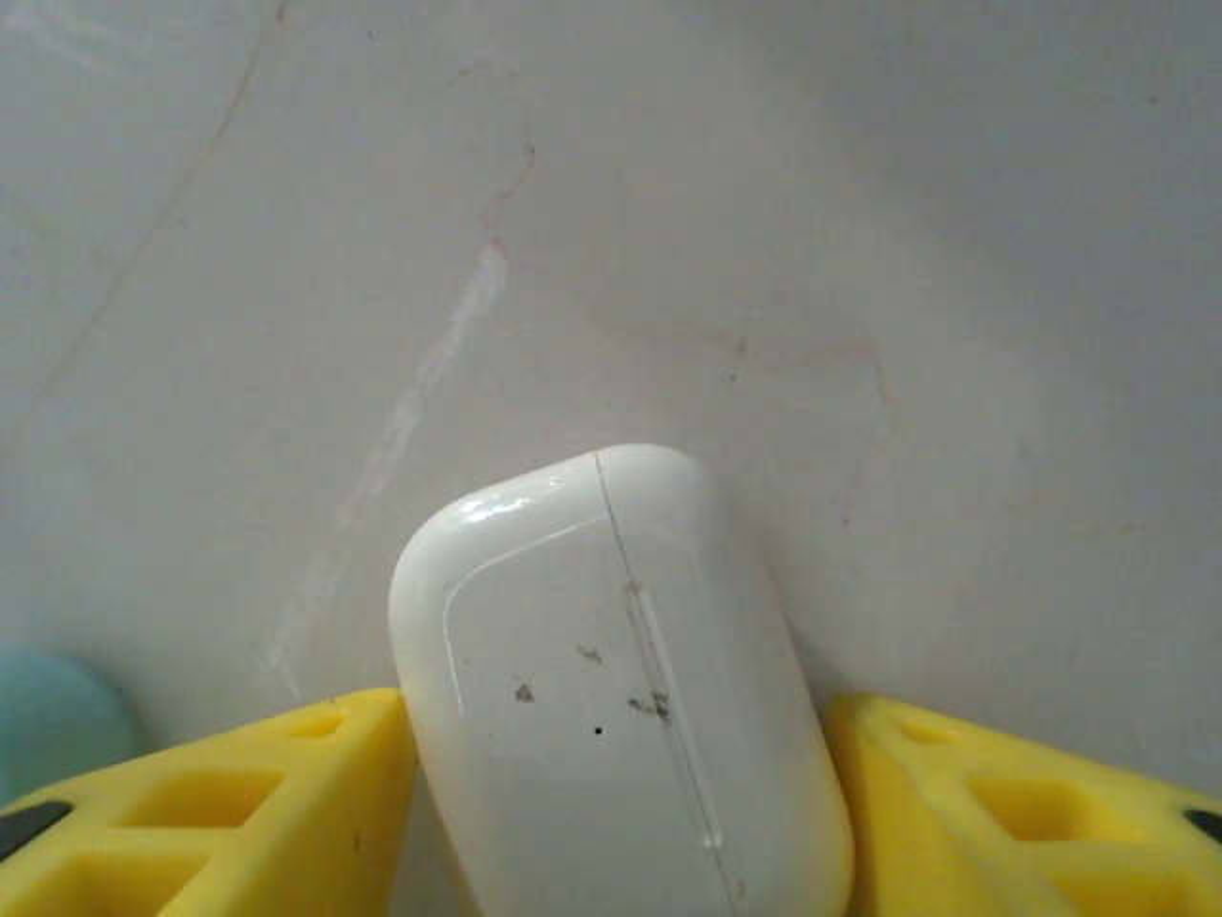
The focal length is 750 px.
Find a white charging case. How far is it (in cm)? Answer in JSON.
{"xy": [611, 725], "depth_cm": 8.1}
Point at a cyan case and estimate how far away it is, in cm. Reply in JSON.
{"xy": [48, 717], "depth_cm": 9.2}
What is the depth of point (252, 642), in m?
0.10
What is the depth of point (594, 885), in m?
0.08
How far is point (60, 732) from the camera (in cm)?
9.1
